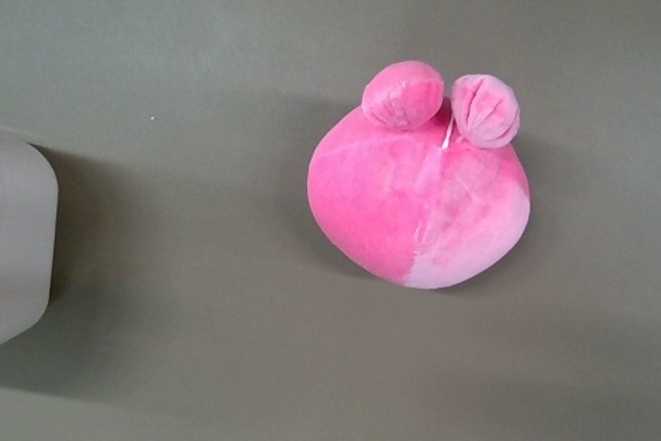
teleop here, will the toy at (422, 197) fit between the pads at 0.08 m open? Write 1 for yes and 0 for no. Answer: 0
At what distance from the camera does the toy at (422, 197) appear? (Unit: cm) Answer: Approximately 39.9 cm.
